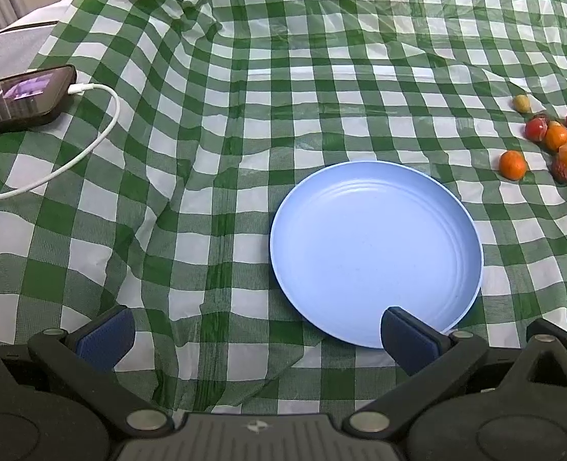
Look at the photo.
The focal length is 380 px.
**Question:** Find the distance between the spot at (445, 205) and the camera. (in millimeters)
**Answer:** 358

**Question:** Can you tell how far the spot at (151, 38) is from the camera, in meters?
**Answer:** 0.402

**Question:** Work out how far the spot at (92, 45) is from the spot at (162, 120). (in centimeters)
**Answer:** 11.8

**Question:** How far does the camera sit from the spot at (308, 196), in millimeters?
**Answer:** 371

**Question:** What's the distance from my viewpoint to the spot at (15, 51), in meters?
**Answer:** 0.313

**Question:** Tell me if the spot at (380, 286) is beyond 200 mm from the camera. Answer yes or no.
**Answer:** Yes

